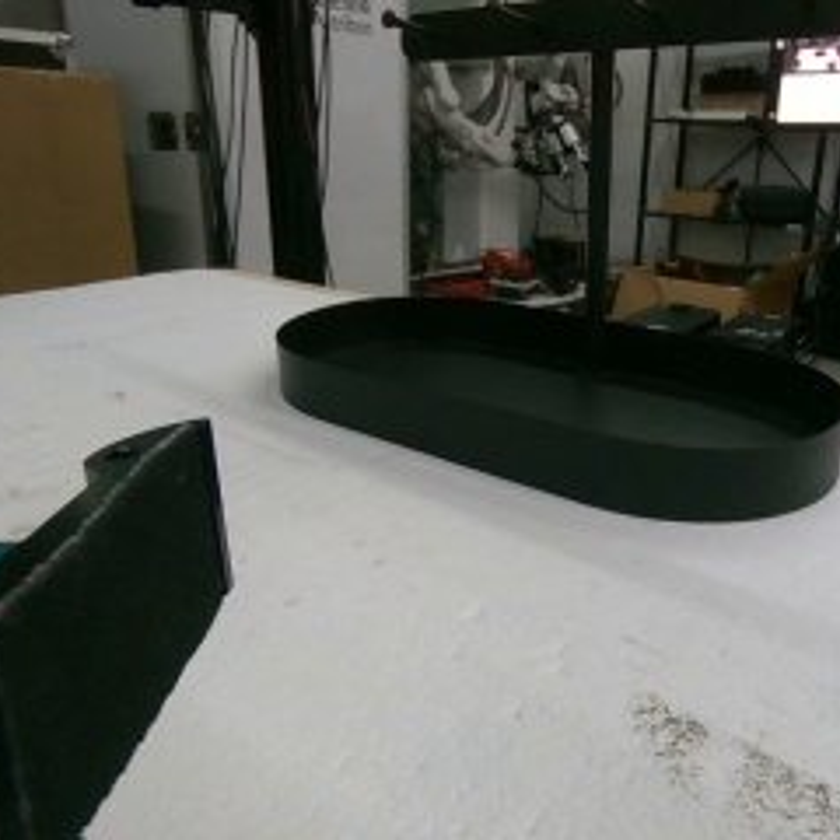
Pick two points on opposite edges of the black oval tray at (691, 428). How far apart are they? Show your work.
True size ~ 25.3 cm
Edge pixels: (281, 357), (839, 457)
Size in pixels = sqrt((839 - 281)**2 + (457 - 357)**2) = 567 px
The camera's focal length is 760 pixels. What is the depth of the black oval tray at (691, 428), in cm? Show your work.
Distance from the camera = focal length * true size / size in pixels = 760 * 25.3 / 567 = 33.9 cm
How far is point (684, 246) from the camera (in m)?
3.361
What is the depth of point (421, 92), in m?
3.012
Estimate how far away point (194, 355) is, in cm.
46.8
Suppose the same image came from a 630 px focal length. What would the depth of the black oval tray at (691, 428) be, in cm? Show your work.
Distance from the camera = focal length * true size / size in pixels = 630 * 25.3 / 567 = 28.1 cm
